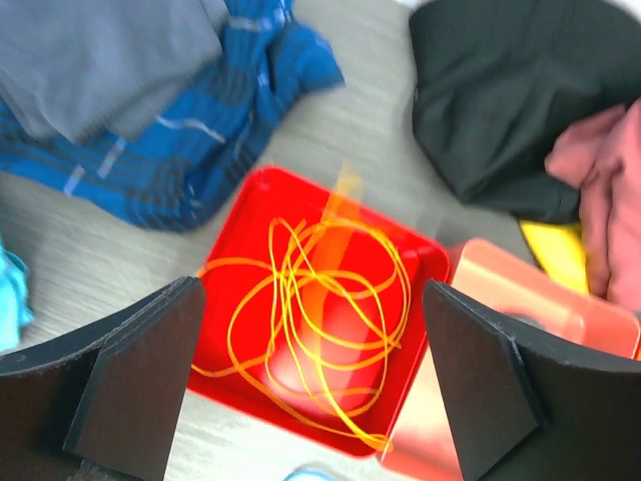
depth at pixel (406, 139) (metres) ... 0.40
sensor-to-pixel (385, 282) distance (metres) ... 0.37
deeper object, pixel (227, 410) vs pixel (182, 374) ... pixel (227, 410)
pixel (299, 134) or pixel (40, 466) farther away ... pixel (299, 134)
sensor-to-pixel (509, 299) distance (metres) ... 0.39
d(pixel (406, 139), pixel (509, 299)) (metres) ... 0.19
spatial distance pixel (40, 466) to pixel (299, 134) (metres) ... 0.35
